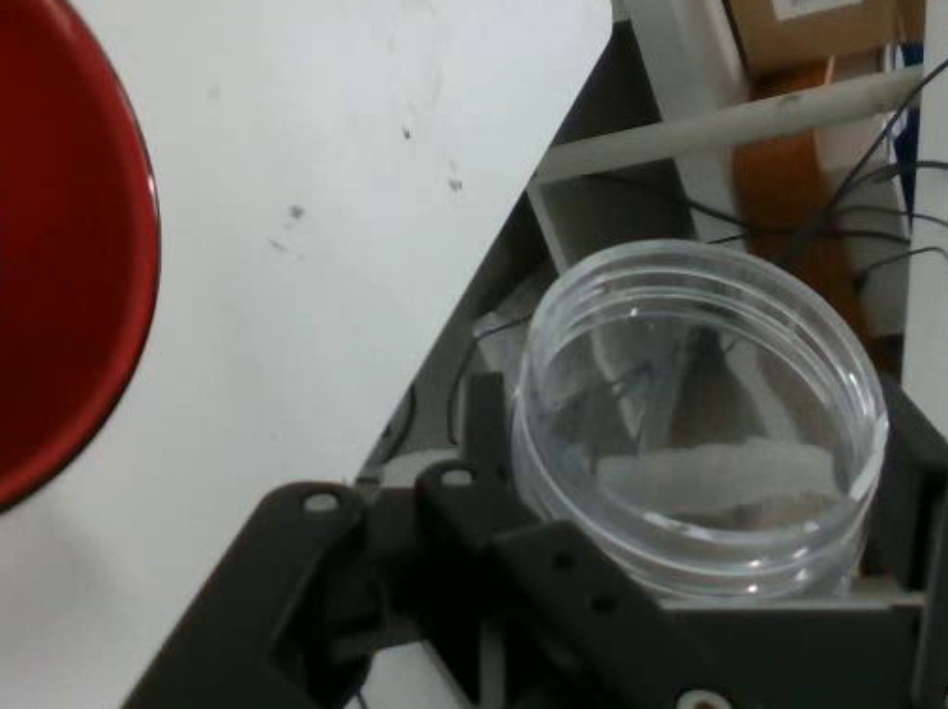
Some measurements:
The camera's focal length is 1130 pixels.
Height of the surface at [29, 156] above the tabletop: 36 millimetres
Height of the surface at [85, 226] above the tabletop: 47 millimetres
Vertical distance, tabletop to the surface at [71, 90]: 56 millimetres
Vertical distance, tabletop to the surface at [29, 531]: 0 millimetres
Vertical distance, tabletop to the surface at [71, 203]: 44 millimetres
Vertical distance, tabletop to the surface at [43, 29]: 59 millimetres
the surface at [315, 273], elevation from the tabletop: 0 millimetres
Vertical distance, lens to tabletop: 302 millimetres
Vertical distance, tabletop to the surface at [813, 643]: 268 millimetres
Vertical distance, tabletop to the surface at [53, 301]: 40 millimetres
